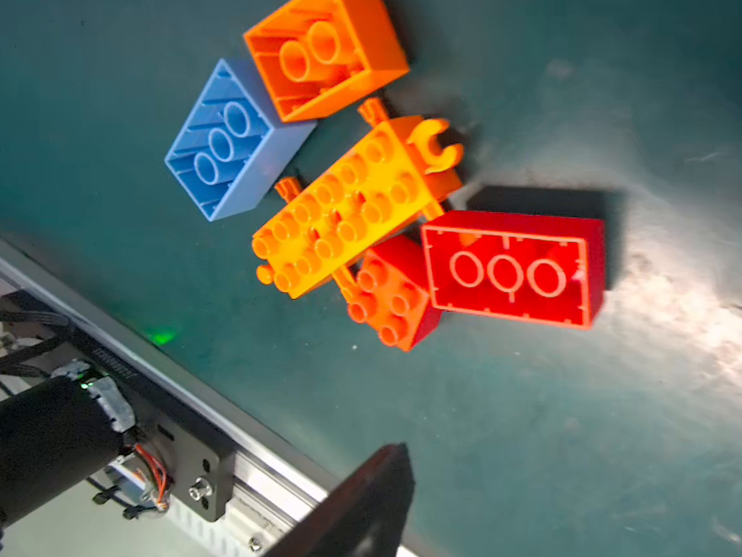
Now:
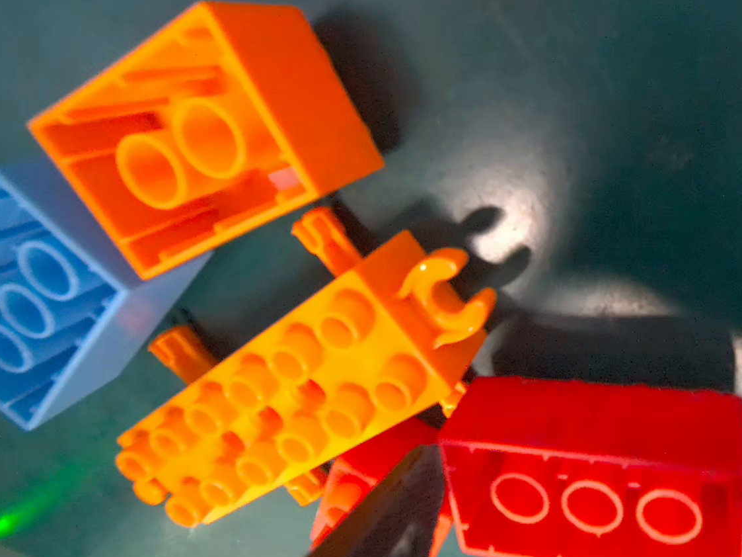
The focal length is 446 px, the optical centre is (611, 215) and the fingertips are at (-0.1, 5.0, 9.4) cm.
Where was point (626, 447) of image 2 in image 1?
[522, 228]
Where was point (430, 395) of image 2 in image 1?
[421, 198]
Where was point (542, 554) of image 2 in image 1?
[477, 307]
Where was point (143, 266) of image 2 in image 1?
[283, 113]
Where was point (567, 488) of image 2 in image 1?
[491, 260]
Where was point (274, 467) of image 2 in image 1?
[336, 248]
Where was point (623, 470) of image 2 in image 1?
[520, 244]
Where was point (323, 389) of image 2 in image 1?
[365, 197]
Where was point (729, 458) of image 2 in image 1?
[579, 233]
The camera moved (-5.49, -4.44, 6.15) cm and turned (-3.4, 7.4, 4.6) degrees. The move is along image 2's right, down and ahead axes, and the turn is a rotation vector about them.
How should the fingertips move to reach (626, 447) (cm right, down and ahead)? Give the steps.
Match in image 1: (522, 228)
Lens distortion: small
Corrected for the turn = (522, 228) rotated by (3.4, -7.4, -4.6) degrees = (461, 211)
Parallax in y = 211 − 447 = -236 px
Pixels from centre = 211 − 215 = -4 px
Depth = (focal length × move down − pixels from centre × move ahead) ÷ parallax = (446 × (-4.44) − (-4) × 6.15) ÷ (-236) = (-1980.24 − (-24.6)) ÷ (-236) = -1955.64 ÷ (-236) = 8.3 cm
Right of the camera ≈ 0.3 cm
Down from the camera ≈ 4.1 cm
Offset = (right, down, depth) − fingertips = (0.3, 4.1, 8.3) − (-0.1, 5.0, 9.4) = (0.4, -0.9, -1.1) cm
Between the fingers? maybe
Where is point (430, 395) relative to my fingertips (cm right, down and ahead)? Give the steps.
Match in image 1: (421, 198)
Lens distortion: small
Corrected for the turn = (421, 198) rotated by (3.4, -7.4, -4.6) degrees = (346, 188)
Parallax in y = 188 − 395 = -207 px
Pixels from centre = 188 − 215 = -27 px
Depth = (focal length × move down − pixels from centre × move ahead) ÷ parallax = (446 × (-4.44) − (-27) × 6.15) ÷ (-207) = (-1980.24 − (-166.05)) ÷ (-207) = -1814.19 ÷ (-207) = 8.8 cm
Right of the camera ≈ -3.6 cm
Down from the camera ≈ 3.3 cm
Offset = (right, down, depth) − fingertips = (-3.6, 3.3, 8.8) − (-0.1, 5.0, 9.4) = (-3.5, -1.7, -0.6) cm
Between the fingers? no
